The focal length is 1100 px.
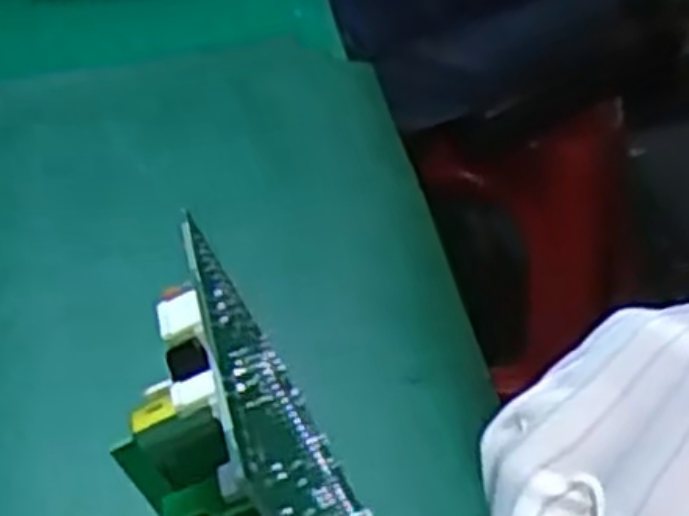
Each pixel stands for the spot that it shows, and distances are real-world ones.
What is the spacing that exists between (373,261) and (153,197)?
0.10 meters

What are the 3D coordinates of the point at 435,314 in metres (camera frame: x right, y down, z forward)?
(0.032, 0.019, 0.385)

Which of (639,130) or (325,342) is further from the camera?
(639,130)

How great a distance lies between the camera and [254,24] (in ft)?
1.86

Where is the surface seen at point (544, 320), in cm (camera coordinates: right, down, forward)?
(19.9, 6.2, 109.8)

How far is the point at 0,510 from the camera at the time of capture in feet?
1.08

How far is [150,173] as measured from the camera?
0.46 meters

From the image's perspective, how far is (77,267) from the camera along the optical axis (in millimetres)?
422

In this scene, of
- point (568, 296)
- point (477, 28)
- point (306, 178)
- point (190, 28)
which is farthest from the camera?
point (568, 296)

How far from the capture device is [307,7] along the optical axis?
56.8cm

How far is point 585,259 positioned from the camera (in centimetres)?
108.7

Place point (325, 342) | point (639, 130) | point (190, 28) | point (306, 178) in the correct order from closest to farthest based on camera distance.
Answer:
point (325, 342)
point (306, 178)
point (190, 28)
point (639, 130)

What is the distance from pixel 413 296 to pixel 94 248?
13.1 centimetres

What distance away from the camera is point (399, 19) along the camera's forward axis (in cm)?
83.5

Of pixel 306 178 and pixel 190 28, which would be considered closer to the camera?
pixel 306 178

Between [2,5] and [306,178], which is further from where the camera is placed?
[2,5]

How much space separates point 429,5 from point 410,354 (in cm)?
52.9

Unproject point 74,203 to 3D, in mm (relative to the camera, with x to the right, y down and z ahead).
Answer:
(-111, -22, 449)

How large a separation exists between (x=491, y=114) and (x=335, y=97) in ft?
1.52

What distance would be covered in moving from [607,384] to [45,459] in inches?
7.06

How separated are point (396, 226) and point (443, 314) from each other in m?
0.05

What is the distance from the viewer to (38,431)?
355mm

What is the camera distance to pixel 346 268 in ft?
1.33
